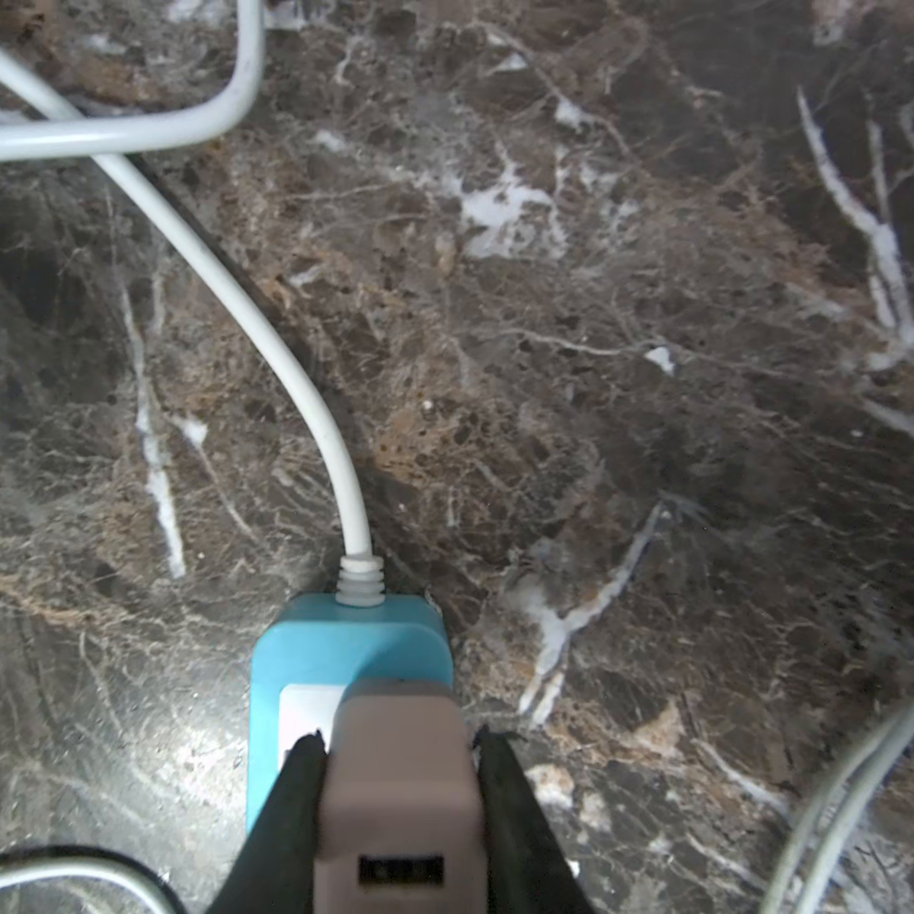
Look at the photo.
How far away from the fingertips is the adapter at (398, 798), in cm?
about 2.0 cm
